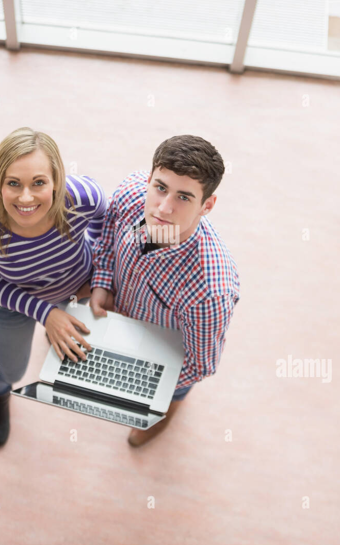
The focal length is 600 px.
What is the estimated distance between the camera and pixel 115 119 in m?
3.18

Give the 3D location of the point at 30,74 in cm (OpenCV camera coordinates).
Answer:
(-77, -109, 326)

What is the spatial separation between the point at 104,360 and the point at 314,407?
1212 mm

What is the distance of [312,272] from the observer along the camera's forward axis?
9.37ft

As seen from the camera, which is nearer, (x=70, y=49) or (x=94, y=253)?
(x=94, y=253)

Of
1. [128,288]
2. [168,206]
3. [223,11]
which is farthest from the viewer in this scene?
[223,11]

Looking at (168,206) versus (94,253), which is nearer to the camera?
(168,206)

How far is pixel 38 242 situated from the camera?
5.41 ft

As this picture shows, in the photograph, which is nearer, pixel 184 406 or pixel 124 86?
pixel 184 406

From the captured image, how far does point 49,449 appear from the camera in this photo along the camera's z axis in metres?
2.35

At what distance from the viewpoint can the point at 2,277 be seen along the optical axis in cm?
176

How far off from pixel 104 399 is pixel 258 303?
1.25m

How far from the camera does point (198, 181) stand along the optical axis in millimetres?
1463

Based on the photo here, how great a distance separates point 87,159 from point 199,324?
1.70m

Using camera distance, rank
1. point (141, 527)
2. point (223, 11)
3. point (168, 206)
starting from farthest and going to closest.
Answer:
point (223, 11)
point (141, 527)
point (168, 206)

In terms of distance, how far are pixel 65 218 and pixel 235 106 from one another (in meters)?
1.94

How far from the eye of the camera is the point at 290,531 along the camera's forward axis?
231cm

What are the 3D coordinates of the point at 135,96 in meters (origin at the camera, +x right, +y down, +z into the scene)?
(-0.19, -0.97, 3.27)

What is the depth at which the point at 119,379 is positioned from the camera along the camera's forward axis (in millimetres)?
1637

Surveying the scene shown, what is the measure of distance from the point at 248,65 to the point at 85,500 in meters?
2.48

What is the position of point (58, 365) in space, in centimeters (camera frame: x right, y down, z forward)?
(-31, 26, 167)

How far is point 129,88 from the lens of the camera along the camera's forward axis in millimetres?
3297

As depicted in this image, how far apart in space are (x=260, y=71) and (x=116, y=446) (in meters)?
2.28
